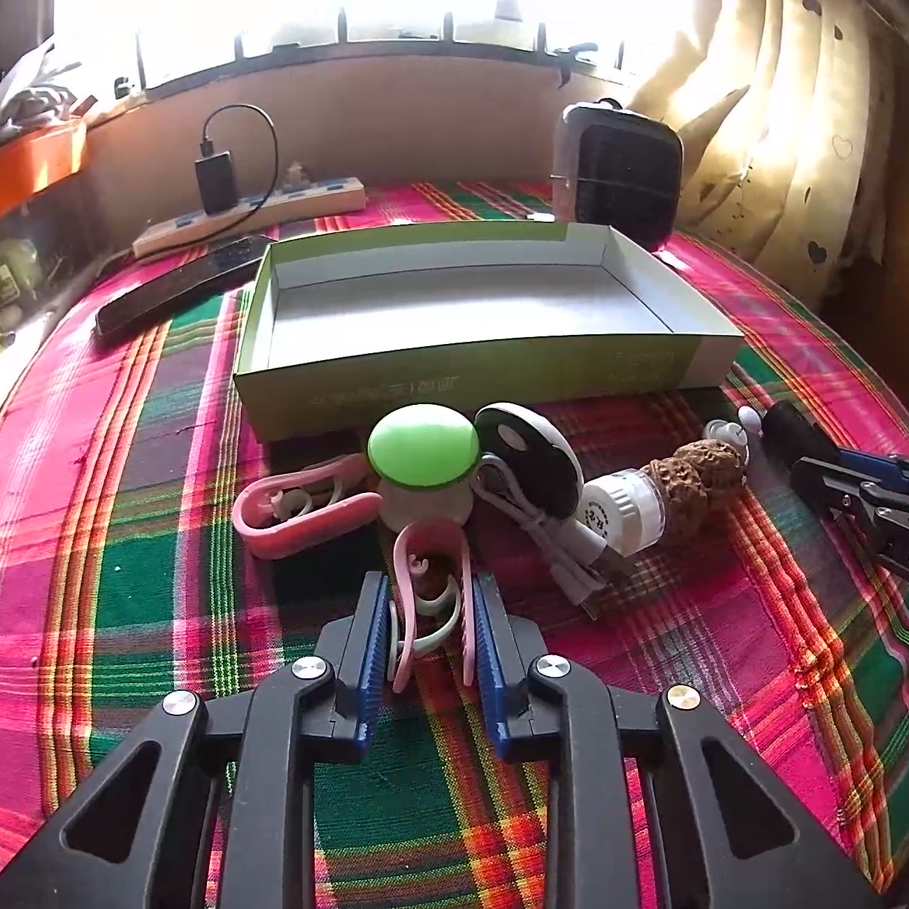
(1) Going by the picture, should the pink clip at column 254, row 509 be shifted right or left to make it less off-centre?
Solution: Right
(2) If I want a cropped picture showing the green-topped knob without the dark remote, should I cut from the right or left side?
Solution: Left
(3) Which would a vertical shutter slit moving right-to-left across the frame expose last, the dark remote or the green-topped knob?
Solution: The dark remote
(4) Seen through the front of a slide of this image, which side holds the pink clip, left or right?
Solution: Left
(5) In a camera frame with z pointing forward, is the z-offset from the green-topped knob to the dark remote negative or positive?
Solution: Positive
(6) Stretching a string straight from the camera to each, which of the pink clip or the dark remote needs more string?
Solution: The dark remote
